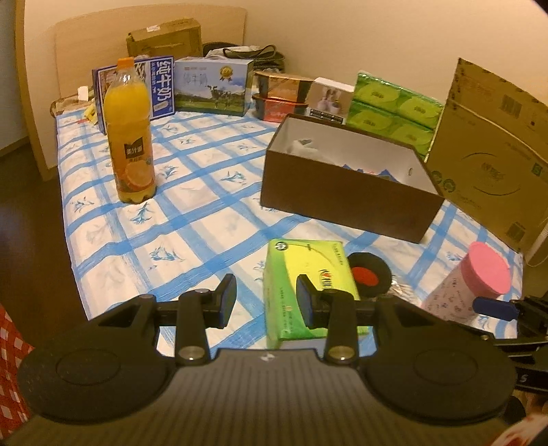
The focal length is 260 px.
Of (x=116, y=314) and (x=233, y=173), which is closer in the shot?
(x=116, y=314)

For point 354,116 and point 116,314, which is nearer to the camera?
point 116,314

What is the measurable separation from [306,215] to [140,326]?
43.0cm

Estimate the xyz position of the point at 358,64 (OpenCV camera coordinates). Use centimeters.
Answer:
(48.8, -82.2, 113.7)

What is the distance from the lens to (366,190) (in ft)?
1.362

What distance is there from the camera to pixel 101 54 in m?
1.001

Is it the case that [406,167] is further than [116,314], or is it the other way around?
[406,167]

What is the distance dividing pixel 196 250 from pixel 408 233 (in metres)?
0.395

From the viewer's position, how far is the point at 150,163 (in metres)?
0.444

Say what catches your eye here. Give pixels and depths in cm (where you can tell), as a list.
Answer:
- green tissue pack (305, 271)
- brown box (349, 203): 44.1 cm

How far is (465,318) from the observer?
0.258 meters

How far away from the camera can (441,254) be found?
1.451 ft

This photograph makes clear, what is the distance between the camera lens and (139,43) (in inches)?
39.66

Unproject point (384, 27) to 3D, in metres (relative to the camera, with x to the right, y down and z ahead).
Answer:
(0.586, -0.948, 0.917)

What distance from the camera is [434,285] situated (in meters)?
0.377

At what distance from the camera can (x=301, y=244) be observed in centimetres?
30.9

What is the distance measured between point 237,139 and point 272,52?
1058 mm

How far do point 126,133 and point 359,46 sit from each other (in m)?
1.267
